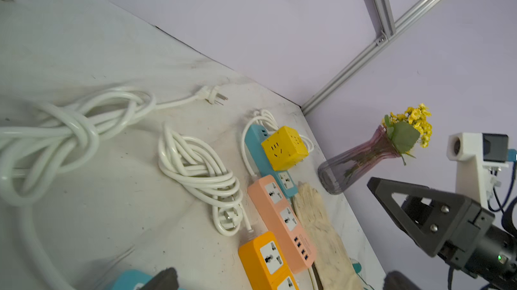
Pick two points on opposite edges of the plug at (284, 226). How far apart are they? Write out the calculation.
Real size ~ 15.7 cm
Opposite edges: (258, 180), (308, 267)
Apparent size = sqrt((308 - 258)**2 + (267 - 180)**2) = 100 px
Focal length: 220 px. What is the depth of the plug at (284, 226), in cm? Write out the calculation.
Distance from the camera = focal length * real size / apparent size = 220 * 15.7 / 100 = 34.5 cm
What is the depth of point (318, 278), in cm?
40.1
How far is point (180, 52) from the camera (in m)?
0.436
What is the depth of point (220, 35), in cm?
48.2
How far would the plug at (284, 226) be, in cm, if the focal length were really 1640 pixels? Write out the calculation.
Distance from the camera = focal length * real size / apparent size = 1640 * 15.7 / 100 = 257.5 cm
